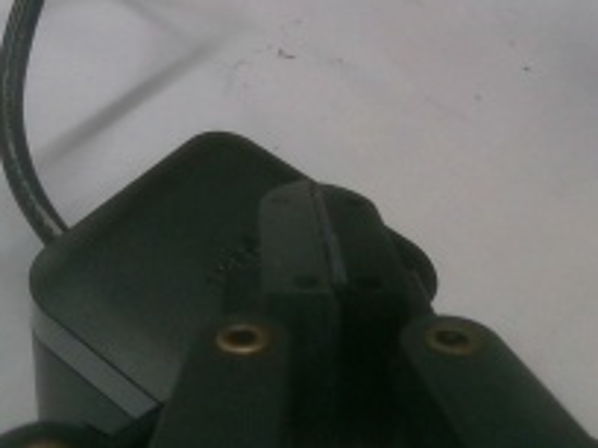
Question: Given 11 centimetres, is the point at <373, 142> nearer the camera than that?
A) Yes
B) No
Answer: B

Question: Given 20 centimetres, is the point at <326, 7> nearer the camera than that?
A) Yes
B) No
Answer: B

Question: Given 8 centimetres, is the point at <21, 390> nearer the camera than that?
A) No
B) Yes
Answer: A

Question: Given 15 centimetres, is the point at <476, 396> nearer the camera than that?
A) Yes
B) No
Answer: A

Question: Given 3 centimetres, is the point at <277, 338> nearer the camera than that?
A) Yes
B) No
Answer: B

